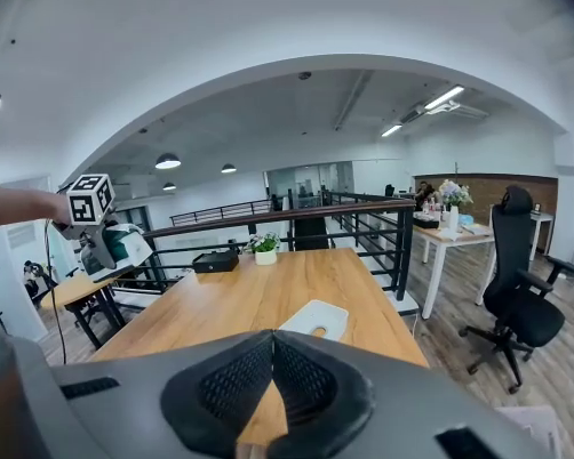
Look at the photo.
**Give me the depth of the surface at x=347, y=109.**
Approximately 4291 mm.

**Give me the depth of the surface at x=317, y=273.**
Approximately 803 mm.

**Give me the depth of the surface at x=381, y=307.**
Approximately 500 mm.

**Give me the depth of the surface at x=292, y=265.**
Approximately 923 mm.

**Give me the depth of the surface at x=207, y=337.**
Approximately 443 mm.

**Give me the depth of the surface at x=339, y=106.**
Approximately 4510 mm.

